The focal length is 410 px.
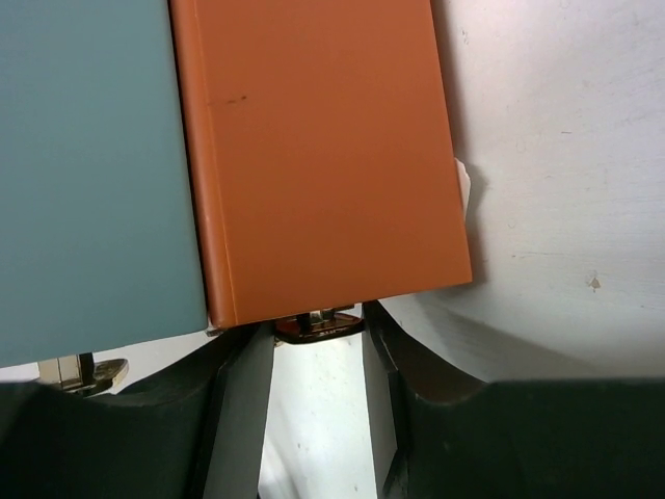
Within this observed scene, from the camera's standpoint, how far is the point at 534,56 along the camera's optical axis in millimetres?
94

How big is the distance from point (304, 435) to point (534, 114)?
0.993 feet

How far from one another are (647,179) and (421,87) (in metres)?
0.057

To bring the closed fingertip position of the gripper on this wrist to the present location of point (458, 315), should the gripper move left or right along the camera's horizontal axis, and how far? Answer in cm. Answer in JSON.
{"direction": "right", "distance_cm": 4.5}

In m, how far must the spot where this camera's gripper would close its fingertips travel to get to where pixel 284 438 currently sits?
0.307

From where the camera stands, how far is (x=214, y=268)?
8.9cm

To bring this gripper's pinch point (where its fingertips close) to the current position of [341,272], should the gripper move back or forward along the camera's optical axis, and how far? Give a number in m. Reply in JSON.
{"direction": "back", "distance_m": 0.051}

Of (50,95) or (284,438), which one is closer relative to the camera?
(50,95)

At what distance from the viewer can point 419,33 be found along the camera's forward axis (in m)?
0.109

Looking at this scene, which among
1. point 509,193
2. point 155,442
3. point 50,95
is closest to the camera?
point 155,442

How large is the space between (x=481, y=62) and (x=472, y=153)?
0.024 m

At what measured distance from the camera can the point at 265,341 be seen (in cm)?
12.0

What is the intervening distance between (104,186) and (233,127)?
2.9 centimetres

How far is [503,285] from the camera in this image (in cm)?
11.1

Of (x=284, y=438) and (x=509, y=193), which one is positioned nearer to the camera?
(x=509, y=193)

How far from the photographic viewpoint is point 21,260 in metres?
0.077

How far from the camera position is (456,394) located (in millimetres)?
39

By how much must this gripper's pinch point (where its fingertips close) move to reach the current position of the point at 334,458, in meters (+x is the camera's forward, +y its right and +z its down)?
(0.118, 0.005, 0.116)

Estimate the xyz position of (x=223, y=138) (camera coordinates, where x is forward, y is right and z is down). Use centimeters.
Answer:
(9.0, -2.4, -2.5)

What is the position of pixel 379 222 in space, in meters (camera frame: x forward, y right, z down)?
(0.102, 0.011, -0.007)

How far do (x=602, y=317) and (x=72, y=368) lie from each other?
12.3cm

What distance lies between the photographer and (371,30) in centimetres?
10.4

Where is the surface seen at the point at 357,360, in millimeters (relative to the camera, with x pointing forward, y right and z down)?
(211, 12, 55)

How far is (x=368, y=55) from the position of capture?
103 millimetres

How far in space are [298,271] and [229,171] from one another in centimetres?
2.7

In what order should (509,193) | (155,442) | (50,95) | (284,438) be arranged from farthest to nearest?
(284,438), (509,193), (50,95), (155,442)
